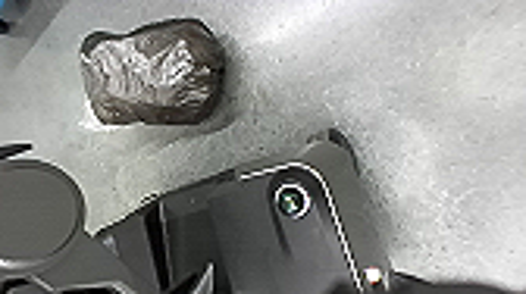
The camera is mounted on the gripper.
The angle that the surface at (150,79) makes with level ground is 21 deg.
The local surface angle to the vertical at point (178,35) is 53 deg.
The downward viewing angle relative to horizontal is 61 deg.
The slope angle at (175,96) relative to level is 41 deg.
